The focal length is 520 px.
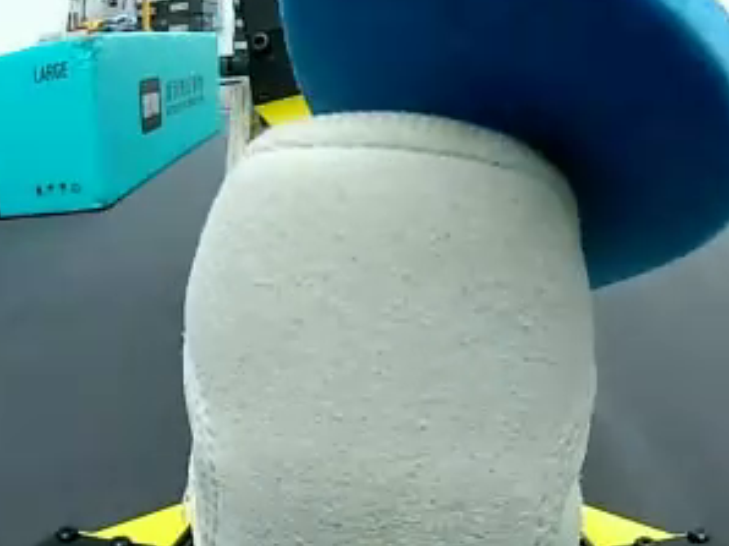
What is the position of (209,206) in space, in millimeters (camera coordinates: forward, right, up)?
(416, -129, 56)

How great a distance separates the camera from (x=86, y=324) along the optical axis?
0.801 ft

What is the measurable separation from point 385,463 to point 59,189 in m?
0.457

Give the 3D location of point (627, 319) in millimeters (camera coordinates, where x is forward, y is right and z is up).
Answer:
(253, 142, -24)

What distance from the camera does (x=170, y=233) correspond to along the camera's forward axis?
360 mm

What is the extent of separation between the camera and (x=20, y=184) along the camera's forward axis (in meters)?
0.400

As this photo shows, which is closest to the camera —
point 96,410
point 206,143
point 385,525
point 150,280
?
point 385,525

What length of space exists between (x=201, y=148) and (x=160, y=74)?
5.92 inches

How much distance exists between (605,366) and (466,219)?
19.2 centimetres

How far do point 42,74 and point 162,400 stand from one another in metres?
0.340

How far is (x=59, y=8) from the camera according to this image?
111.22 inches

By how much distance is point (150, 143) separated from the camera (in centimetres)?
50.4

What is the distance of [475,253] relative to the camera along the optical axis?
0.187 feet

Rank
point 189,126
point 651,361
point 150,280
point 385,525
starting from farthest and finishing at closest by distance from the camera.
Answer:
point 189,126, point 150,280, point 651,361, point 385,525

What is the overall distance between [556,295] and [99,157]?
43.7cm

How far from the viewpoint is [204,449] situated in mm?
61

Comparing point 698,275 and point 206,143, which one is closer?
point 698,275

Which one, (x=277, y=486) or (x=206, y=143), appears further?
(x=206, y=143)

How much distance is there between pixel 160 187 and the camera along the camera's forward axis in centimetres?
47.8

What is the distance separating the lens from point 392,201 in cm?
5.8

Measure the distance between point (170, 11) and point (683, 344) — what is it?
2989 millimetres

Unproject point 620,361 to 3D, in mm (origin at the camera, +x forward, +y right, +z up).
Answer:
(218, 119, -40)

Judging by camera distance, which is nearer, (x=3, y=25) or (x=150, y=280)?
(x=150, y=280)
